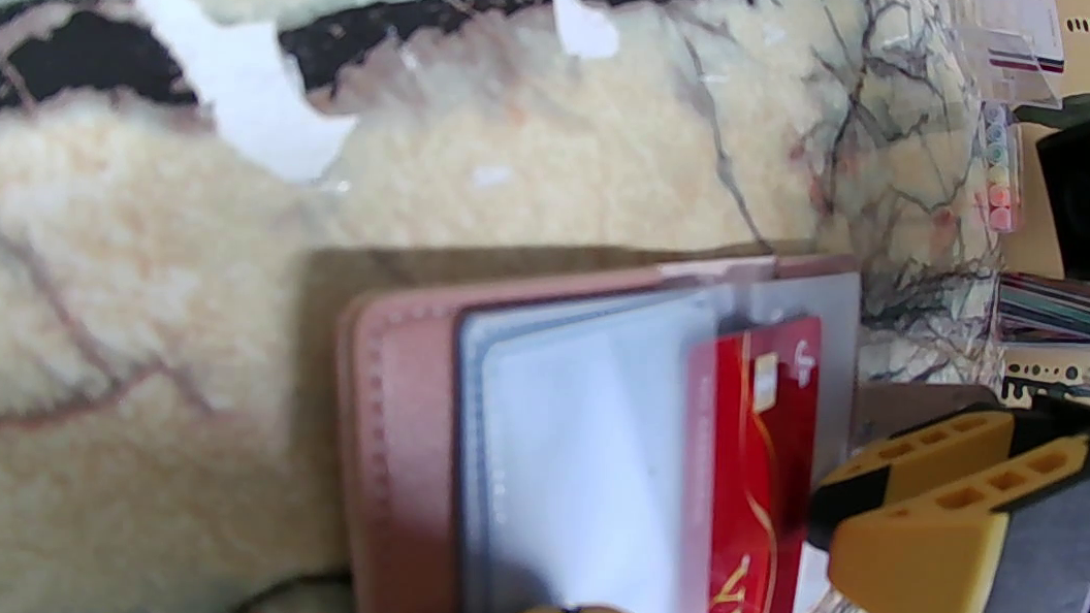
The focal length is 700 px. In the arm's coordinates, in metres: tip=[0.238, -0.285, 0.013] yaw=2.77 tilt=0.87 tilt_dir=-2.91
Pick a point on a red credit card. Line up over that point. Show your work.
Red credit card: pixel (766, 375)
Going straight down, the gripper lands at: (497, 595)
Error right in the picture ≈ 0.060 m
Error up in the picture ≈ 0.029 m
Picture right, in the arm's axes = (cos(yaw), sin(yaw)) = (cos(2.77), sin(2.77)) = (-0.932, 0.363)
Picture up, in the arm's axes = (-sin(yaw), cos(yaw)) = (-0.363, -0.932)
Move = error right × picture right + error up × picture up = 0.060 × (-0.932, 0.363) + 0.029 × (-0.363, -0.932) = (-0.066, -0.005) m
Target = tip + move = (0.238, -0.285) + (-0.066, -0.005) = (0.172, -0.290) m
Distance to move = √((-0.066)² + (-0.005)²) = 0.066 m
Lined up already (within 0.02 m)? 0.066 ≥ 0.02, so no
